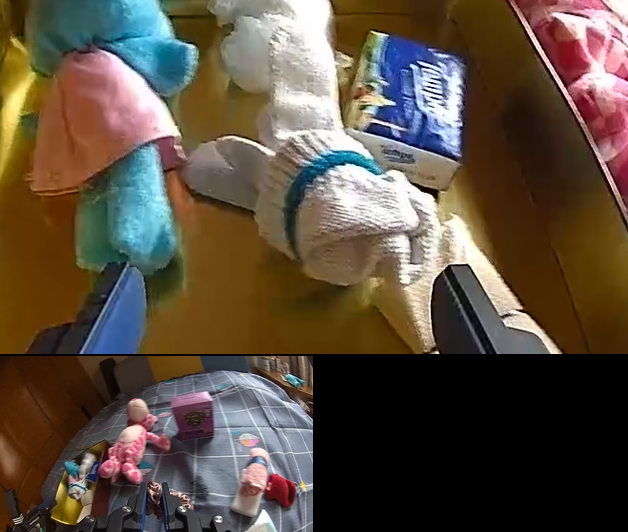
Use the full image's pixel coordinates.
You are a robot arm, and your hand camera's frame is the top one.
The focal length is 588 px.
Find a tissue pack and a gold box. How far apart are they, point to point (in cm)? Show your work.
Tissue pack: pixel (414, 110), depth: about 25.5 cm
Gold box: pixel (566, 120), depth: about 23.8 cm
Gap across the image: about 6.7 cm
Depth gap = 25.5 - 23.8 = 1.7 cm
Total distance = sqrt(gap across the image^2 + depth gap^2) = sqrt(6.7^2 + 1.7^2) = 6.9 cm
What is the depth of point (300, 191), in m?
0.194
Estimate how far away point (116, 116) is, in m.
0.223
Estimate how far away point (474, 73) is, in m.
0.321
